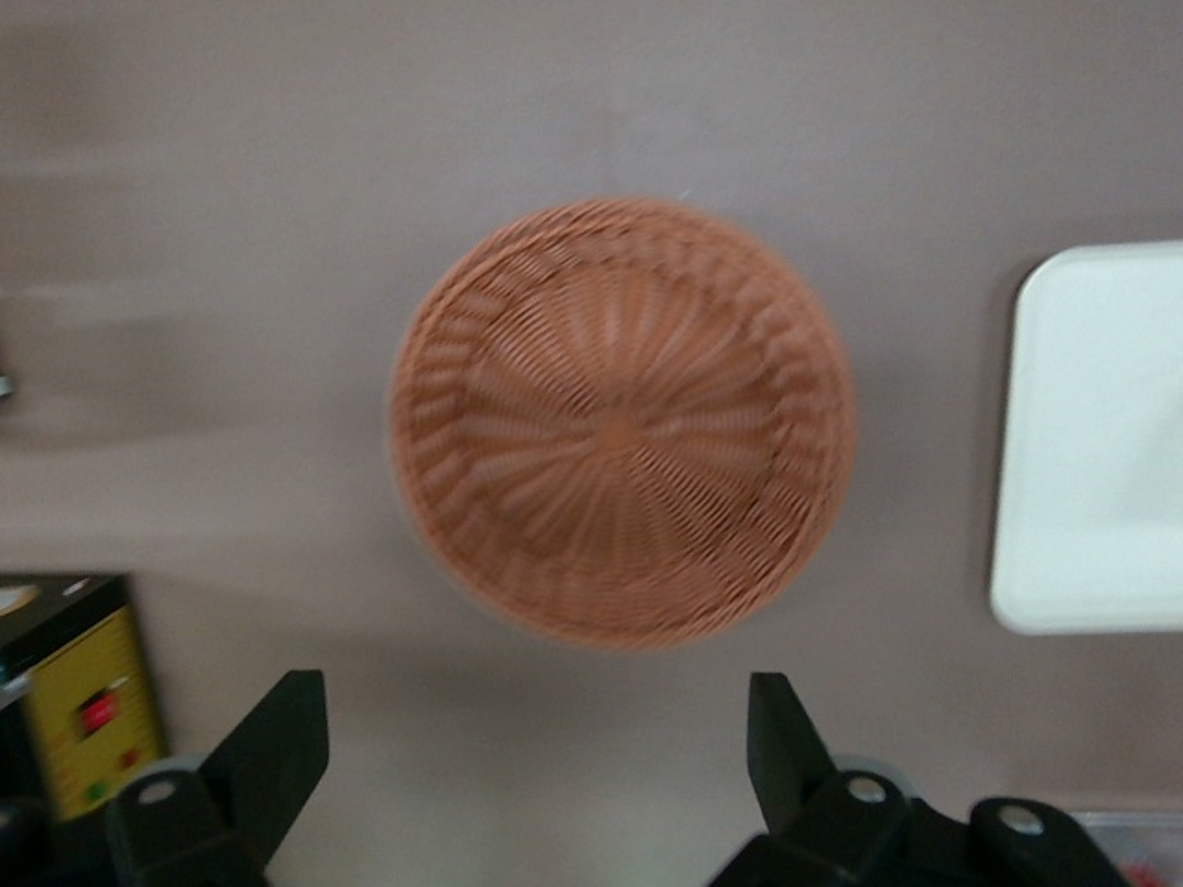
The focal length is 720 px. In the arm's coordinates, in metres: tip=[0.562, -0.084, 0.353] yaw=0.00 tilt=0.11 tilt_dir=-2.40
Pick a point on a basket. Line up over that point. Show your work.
Basket: pixel (623, 422)
Where the gripper would land: (616, 411)
Error right in the image ≈ 0.005 m
Error up in the image ≈ -0.008 m
Image right, in the arm's axes = (cos(yaw), sin(yaw)) = (cos(0.00), sin(0.00)) = (1.000, 0.000)
Image up, in the arm's axes = (-sin(yaw), cos(yaw)) = (0.000, 1.000)
Move = error right · image right + error up · image up = 0.005 · (1.000, 0.000) + (-0.008) · (0.000, 1.000) = (0.005, -0.008) m
Target = tip + move = (0.562, -0.084) + (0.005, -0.008) = (0.567, -0.092) m
Distance to move = √(0.005² + (-0.008)²) = 0.009 m
Lined up to begin with (within 0.02 m)? 0.009 < 0.02, so yes
